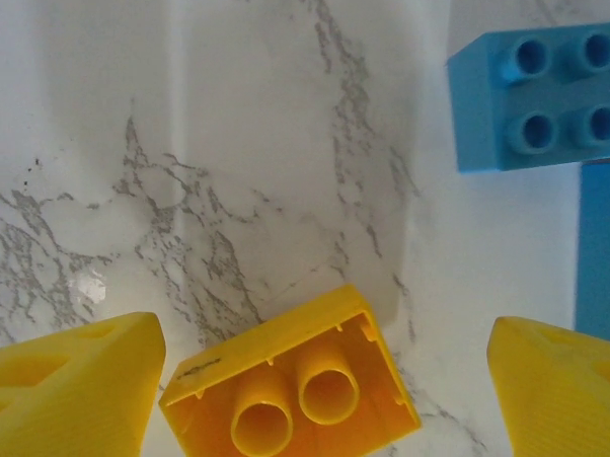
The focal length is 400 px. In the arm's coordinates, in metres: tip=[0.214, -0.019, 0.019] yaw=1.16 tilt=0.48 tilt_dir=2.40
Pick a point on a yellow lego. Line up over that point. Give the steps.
Yellow lego: at (293, 391)
Going straight down, the gripper lands at: (325, 335)
Offset right in the image ≈ -0.008 m
Offset up in the image ≈ -0.011 m
Image right, in the arm's axes = (cos(yaw), sin(yaw)) = (cos(1.16), sin(1.16)) = (0.399, 0.917)
Image up, in the arm's axes = (-sin(yaw), cos(yaw)) = (-0.917, 0.399)
Move = offset right · image right + offset up · image up = -0.008 · (0.399, 0.917) + (-0.011) · (-0.917, 0.399) = (0.007, -0.012) m
Goal = tip + move = (0.214, -0.019) + (0.007, -0.012) = (0.221, -0.031) m
Length of the move = √(0.007² + (-0.012)²) = 0.014 m
Lined up before moving (within 0.02 m)? 0.014 < 0.02, so yes
